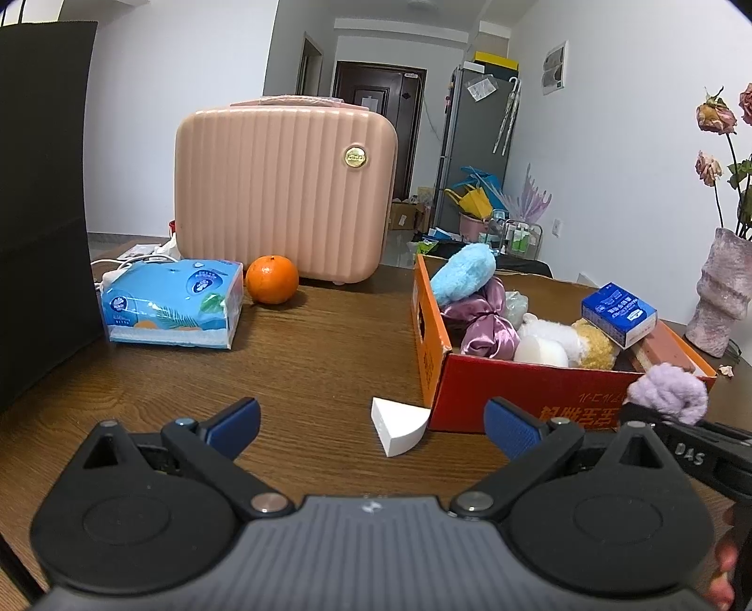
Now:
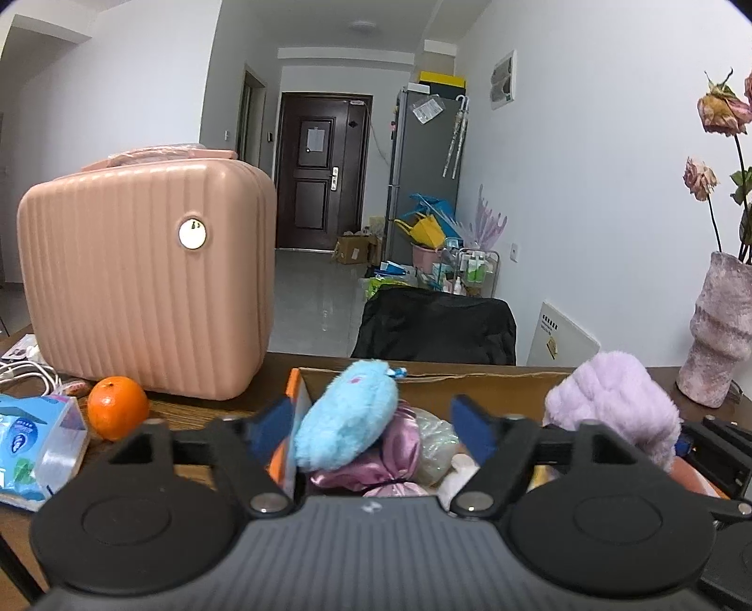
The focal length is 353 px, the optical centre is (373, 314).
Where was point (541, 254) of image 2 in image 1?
[580, 230]
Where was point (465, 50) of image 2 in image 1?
[518, 34]
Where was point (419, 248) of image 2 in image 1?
[467, 218]
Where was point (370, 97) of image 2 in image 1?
[424, 72]
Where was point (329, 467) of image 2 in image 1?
[458, 297]
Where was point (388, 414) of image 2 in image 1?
[492, 271]
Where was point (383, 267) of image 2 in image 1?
[431, 233]
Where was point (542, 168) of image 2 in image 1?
[587, 152]
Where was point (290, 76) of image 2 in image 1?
[345, 46]
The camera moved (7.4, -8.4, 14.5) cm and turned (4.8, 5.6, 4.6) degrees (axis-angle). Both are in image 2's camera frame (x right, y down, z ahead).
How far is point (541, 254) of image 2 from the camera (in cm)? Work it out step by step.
In image 1: (580, 230)
Lens distortion: too large to triangulate
Estimated depth ≈ 142.1 cm
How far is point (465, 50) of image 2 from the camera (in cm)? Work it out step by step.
In image 1: (518, 34)
Lens distortion: too large to triangulate
Estimated depth ≈ 244.3 cm
